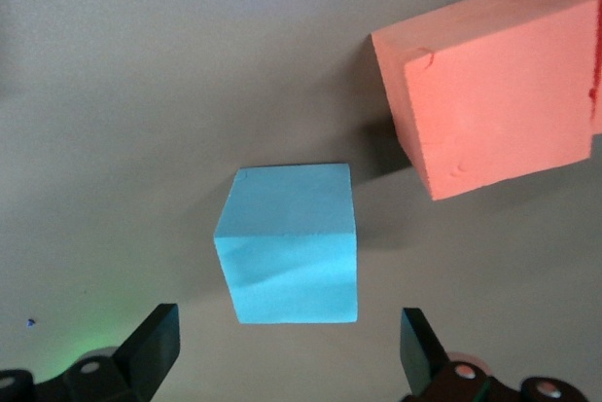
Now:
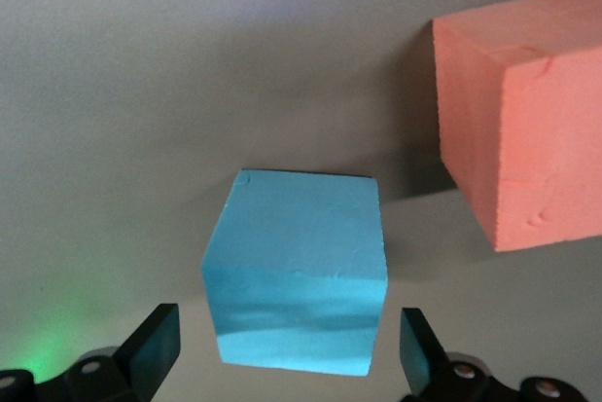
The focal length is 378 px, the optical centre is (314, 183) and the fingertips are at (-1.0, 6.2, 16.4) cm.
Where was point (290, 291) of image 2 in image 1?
[283, 250]
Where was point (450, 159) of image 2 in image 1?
[401, 139]
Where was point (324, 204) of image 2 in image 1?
[306, 186]
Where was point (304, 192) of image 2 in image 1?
[291, 179]
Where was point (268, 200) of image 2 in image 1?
[262, 188]
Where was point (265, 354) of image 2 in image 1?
[272, 311]
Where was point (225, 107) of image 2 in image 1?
[221, 120]
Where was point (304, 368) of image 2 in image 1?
[305, 320]
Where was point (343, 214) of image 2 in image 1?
[322, 191]
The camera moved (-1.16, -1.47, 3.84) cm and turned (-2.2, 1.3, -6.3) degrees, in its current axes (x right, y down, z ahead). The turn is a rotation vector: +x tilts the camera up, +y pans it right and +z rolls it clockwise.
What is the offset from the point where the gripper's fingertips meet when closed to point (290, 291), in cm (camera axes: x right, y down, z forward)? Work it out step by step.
Match in image 1: (283, 250)
Lens distortion: small
Corrected for the turn = (283, 250) rotated by (2.2, -1.3, 6.3) degrees = (268, 231)
Disparity in y = 231 - 291 = -60 px
Pixels from centre = 231 - 183 = 48 px
Depth = (focal length * move down - pixels from centre * move ahead) / disparity = (378 * (-1.47) - 48 * 3.84) / (-60) = (-555.66 - 184.32) / (-60) = -739.98 / (-60) = 12.3 cm
Right of the camera = (x - centre x) * depth / focal length = (290 - 314) * 12.3 / 378 = -0.8 cm
Down from the camera = (y - centre y) * depth / focal length = (291 - 183) * 12.3 / 378 = 3.5 cm
Offset = (right, down, depth) - fingertips = (-0.8, 3.5, 12.3) - (-1.0, 6.2, 16.4) = (0.2, -2.7, -4.1) cm
Would closing now pinch that exact spot? no
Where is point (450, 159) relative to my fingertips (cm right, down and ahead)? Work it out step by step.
Match in image 1: (401, 139)
Lens distortion: small
Corrected for the turn = (401, 139) rotated by (2.2, -1.3, 6.3) degrees = (398, 134)
Disparity in x = 398 - 450 = -52 px
Pixels from centre = 398 - 314 = 84 px
Depth = (focal length * move right - pixels from centre * move ahead) / disparity = (378 * (-1.16) - 84 * 3.84) / (-52) = (-438.48 - 322.56) / (-52) = -761.04 / (-52) = 14.6 cm
Right of the camera = (x - centre x) * depth / focal length = (450 - 314) * 14.6 / 378 = 5.3 cm
Down from the camera = (y - centre y) * depth / focal length = (159 - 183) * 14.6 / 378 = -0.9 cm
Offset = (right, down, depth) - fingertips = (5.3, -0.9, 14.6) - (-1.0, 6.2, 16.4) = (6.3, -7.1, -1.8) cm
Would closing now pinch that exact spot? no
